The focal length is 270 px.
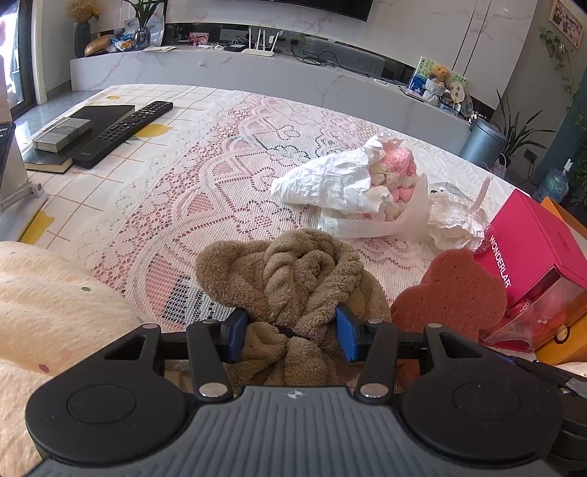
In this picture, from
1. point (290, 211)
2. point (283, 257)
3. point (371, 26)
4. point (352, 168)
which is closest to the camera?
point (283, 257)

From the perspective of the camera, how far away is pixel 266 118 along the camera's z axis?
44.8 cm

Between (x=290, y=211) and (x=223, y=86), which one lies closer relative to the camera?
(x=290, y=211)

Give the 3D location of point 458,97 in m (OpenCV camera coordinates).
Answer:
(1.161, -1.071, 1.491)

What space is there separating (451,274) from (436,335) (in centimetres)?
12.8

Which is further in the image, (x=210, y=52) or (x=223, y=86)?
(x=223, y=86)

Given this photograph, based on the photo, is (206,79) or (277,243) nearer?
(277,243)

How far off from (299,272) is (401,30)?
199.7cm

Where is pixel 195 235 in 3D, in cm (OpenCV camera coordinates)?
(-9.5, -1.1, 24.7)

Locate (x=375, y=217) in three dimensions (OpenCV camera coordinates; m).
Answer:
(0.071, -0.026, 0.236)

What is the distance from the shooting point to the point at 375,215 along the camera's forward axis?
234mm

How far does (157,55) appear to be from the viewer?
1.361 m

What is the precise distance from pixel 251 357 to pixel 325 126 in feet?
1.485

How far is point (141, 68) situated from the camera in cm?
142.4

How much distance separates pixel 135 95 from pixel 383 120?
155.6 centimetres

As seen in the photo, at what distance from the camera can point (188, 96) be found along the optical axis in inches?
18.95

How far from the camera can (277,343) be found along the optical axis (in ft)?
0.436

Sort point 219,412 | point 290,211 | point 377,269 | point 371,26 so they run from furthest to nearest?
point 371,26, point 290,211, point 377,269, point 219,412

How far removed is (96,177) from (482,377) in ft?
1.298

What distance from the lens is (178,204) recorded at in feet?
0.876

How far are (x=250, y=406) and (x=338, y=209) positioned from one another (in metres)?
0.205

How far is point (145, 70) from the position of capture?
143.7 centimetres

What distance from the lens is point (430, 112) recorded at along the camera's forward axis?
1493mm
